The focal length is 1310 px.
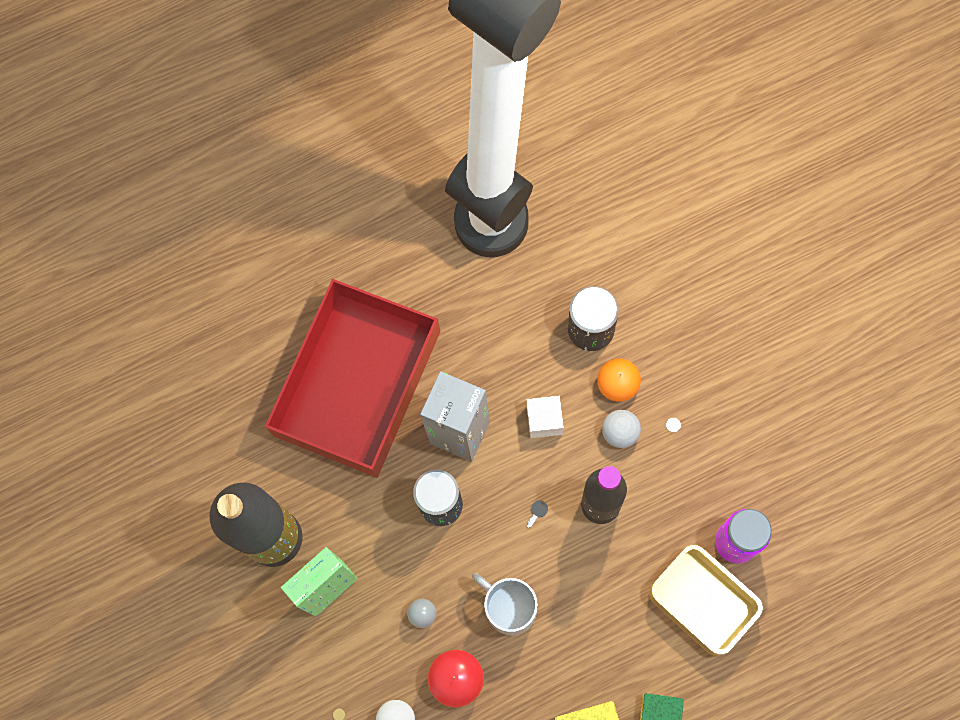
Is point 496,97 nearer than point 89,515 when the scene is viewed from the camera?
Yes

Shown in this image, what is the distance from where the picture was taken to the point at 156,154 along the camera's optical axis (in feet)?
7.157

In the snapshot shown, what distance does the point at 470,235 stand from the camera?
208.5 centimetres

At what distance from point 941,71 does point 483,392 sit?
97.8cm

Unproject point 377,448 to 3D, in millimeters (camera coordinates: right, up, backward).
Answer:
(-159, -137, -2031)

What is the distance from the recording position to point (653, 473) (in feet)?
6.586

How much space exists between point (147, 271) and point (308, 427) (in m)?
0.378

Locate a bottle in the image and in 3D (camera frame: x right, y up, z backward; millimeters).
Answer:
[603,495], at (172, -189, -1825)

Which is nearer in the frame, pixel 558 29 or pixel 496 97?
pixel 496 97

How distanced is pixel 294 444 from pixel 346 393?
0.371ft

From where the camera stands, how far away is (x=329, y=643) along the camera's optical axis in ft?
6.421

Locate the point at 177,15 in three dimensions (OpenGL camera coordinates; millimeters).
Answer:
(-519, 591, -2250)

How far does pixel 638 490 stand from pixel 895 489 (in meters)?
0.388

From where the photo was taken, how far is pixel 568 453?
6.629 ft

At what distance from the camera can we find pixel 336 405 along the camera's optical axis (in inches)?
80.77

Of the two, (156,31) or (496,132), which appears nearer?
(496,132)

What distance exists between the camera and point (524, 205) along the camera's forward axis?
201.9 cm

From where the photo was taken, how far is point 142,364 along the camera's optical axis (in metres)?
2.085
